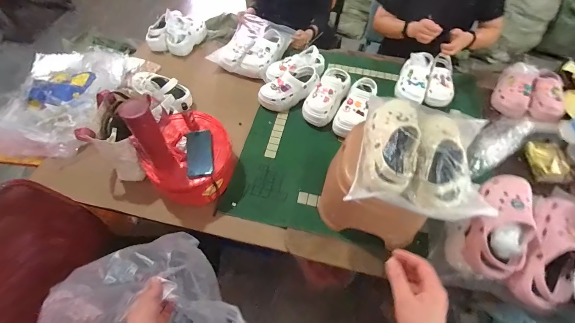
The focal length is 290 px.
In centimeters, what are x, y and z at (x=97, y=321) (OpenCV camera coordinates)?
(-34.2, 28.9, 53.2)

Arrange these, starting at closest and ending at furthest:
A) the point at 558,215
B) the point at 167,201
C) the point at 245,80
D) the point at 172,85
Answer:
the point at 558,215 < the point at 167,201 < the point at 172,85 < the point at 245,80

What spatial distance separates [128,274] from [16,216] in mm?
480

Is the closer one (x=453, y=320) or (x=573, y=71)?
(x=453, y=320)

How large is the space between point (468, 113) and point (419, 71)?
0.281m

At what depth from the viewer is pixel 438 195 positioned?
619 millimetres

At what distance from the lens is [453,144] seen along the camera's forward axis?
2.076ft

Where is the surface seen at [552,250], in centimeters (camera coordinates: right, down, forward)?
(61.2, 20.6, 68.5)

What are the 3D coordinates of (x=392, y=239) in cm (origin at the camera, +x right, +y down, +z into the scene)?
(28.8, 21.4, 80.6)

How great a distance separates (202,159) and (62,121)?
554 millimetres

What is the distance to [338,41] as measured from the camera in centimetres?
195.7

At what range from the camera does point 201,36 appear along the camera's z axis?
1.379m

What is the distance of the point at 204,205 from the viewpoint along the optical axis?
915mm

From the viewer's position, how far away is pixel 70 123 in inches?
39.73

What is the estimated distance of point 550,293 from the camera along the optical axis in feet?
2.268

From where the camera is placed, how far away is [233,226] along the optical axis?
89.1cm

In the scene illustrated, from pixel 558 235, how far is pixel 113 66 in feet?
4.984

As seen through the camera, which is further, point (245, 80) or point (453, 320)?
point (245, 80)

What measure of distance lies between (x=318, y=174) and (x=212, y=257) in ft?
2.028

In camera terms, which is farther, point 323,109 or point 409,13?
point 409,13

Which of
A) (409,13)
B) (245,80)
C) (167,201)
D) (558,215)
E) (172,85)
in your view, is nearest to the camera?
(558,215)

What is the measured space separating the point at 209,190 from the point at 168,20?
869 mm

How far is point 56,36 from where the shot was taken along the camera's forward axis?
7.226ft
